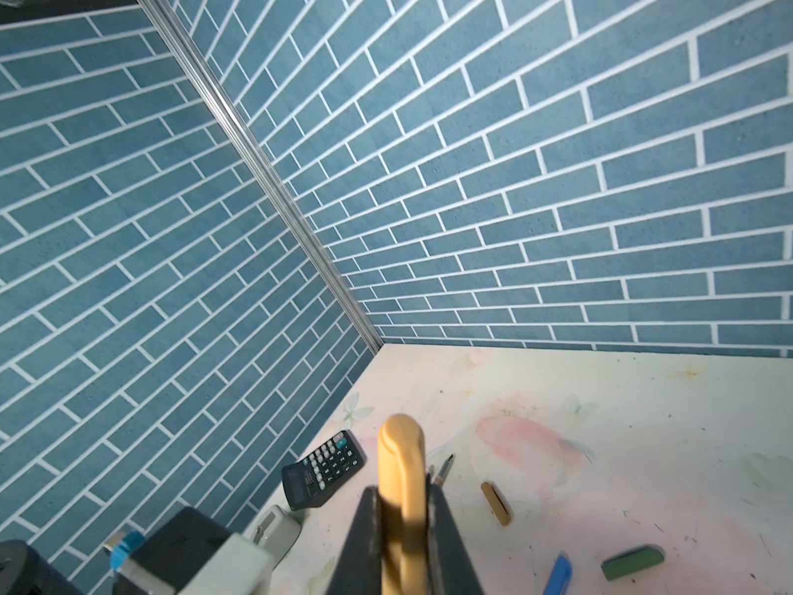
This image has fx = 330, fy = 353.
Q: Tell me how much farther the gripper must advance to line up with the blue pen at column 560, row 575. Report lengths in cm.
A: 13.9 centimetres.
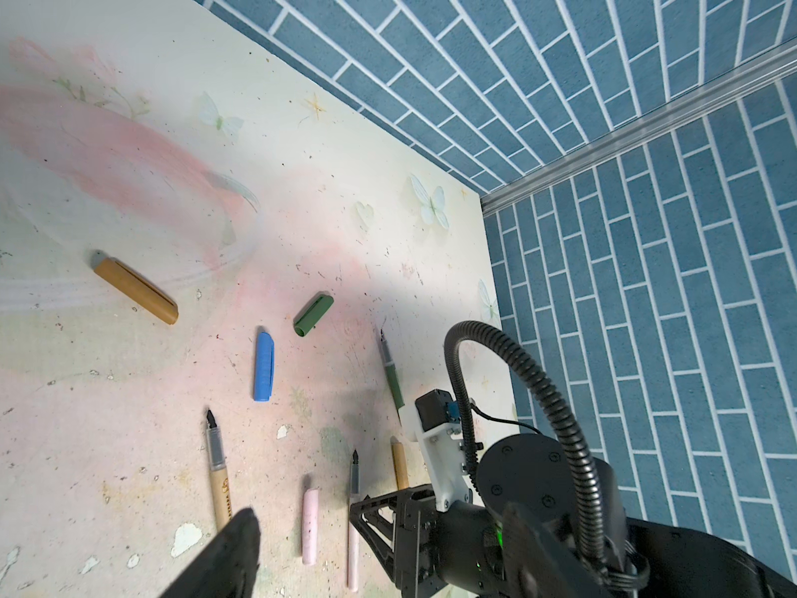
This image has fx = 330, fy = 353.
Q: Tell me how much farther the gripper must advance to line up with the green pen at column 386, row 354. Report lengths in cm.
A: 31.0 centimetres.
